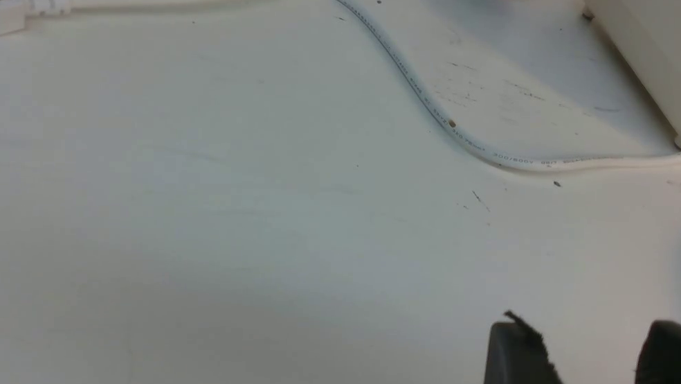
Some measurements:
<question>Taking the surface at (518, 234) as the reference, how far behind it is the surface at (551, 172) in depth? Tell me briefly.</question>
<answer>by 48 mm</answer>
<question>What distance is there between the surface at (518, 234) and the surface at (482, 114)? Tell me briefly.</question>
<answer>Approximately 92 mm.</answer>
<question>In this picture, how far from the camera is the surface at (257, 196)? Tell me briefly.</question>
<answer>Approximately 253 mm.</answer>
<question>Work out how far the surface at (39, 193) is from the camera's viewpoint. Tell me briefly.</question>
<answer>Estimated at 218 mm.</answer>
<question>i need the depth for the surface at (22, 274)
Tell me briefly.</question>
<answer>Maybe 195 mm.</answer>
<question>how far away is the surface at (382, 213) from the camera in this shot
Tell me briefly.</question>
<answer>273 mm.</answer>
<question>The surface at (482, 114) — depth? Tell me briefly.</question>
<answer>It's about 362 mm away.</answer>
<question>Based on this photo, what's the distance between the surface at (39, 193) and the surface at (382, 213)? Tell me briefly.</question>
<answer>Somewhere around 134 mm.</answer>
